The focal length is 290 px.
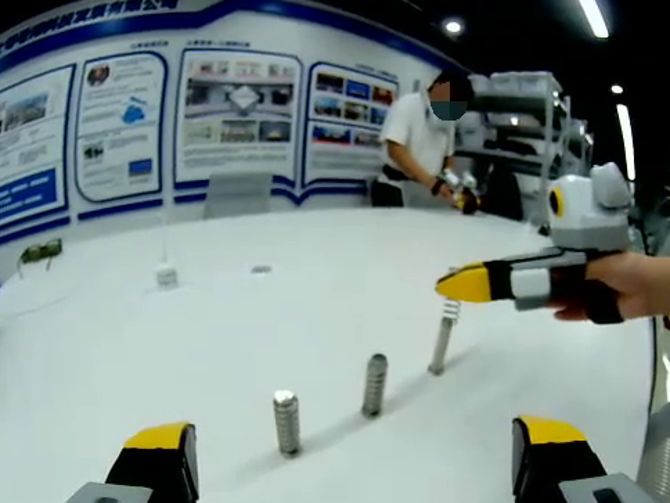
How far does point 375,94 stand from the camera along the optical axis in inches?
98.06

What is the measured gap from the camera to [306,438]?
0.610 feet

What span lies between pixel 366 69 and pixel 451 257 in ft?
7.880

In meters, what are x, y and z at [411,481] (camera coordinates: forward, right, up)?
(0.147, 0.051, -0.152)

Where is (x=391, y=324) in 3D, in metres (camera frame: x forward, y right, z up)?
(0.356, 0.070, -0.091)

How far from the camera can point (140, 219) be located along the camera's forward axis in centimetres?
176.7

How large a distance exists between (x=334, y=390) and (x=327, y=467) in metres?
0.084

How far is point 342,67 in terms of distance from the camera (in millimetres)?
2231

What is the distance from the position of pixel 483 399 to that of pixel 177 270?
52.9cm

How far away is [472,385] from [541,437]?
7.83 inches

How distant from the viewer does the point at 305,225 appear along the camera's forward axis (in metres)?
0.915

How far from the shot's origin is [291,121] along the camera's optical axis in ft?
7.133

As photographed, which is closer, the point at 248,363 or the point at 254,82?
the point at 248,363

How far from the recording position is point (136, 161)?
1.632 m

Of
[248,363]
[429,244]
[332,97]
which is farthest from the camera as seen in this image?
[332,97]

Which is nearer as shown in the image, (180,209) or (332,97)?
(180,209)

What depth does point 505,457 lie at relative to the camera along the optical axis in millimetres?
155

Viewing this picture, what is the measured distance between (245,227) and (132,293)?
19.15 inches

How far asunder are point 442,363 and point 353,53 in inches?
108.44

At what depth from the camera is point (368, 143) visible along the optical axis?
261.8 cm

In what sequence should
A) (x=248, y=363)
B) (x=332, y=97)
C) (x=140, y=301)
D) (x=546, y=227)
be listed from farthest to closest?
(x=332, y=97) → (x=546, y=227) → (x=140, y=301) → (x=248, y=363)

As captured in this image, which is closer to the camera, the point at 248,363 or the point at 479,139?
the point at 248,363

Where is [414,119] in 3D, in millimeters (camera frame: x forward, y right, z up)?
(1438, 416, 722)
